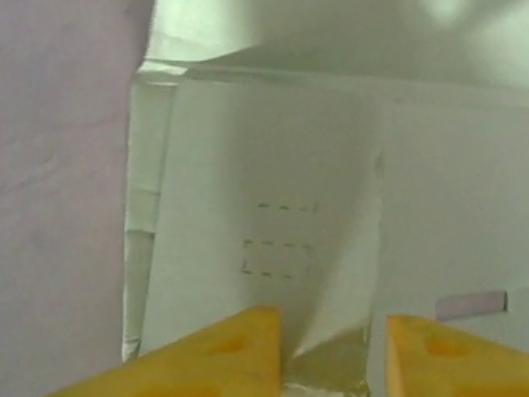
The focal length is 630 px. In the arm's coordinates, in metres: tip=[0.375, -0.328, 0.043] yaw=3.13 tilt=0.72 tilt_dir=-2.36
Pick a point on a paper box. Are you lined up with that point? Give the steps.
Paper box: at (357, 190)
Going straight down, the gripper lands at: (298, 329)
Error right in the picture ≈ 0.012 m
Error up in the picture ≈ 0.022 m
Picture right, in the arm's axes = (cos(yaw), sin(yaw)) = (cos(3.13), sin(3.13)) = (-1.000, 0.012)
Picture up, in the arm's axes = (-sin(yaw), cos(yaw)) = (-0.012, -1.000)
Move = error right * picture right + error up * picture up = 0.012 * (-1.000, 0.012) + 0.022 * (-0.012, -1.000) = (-0.012, -0.022) m
Goal = tip + move = (0.375, -0.328) + (-0.012, -0.022) = (0.363, -0.350) m
Distance to move = sqrt((-0.012)^2 + (-0.022)^2) = 0.025 m
Lined up (within 0.02 m)? 0.025 >= 0.02, so no
